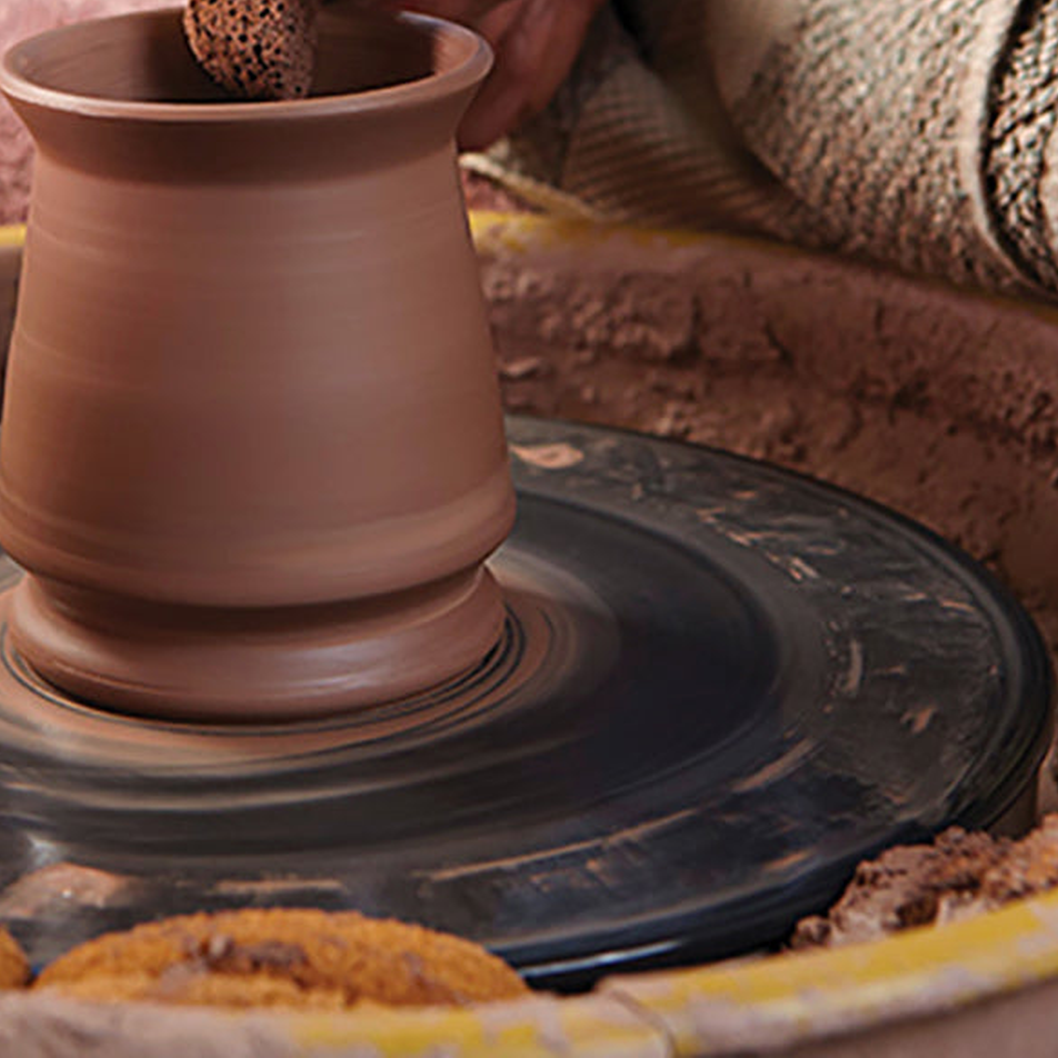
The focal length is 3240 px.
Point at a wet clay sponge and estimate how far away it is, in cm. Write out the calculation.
Pixel: (282, 962)
Edge pixels: (48, 968), (519, 977)
Span in the image = √((519 − 48)² + (977 − 968)²) = 471 px
True span ≈ 8.6 cm
Distance from the camera = focal length × true span / span in the image = 3240 × 8.6 / 471 = 59.2 cm
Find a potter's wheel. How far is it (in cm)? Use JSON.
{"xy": [437, 808], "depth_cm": 69.5}
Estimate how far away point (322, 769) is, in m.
0.71
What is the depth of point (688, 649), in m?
0.76
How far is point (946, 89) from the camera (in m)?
0.88
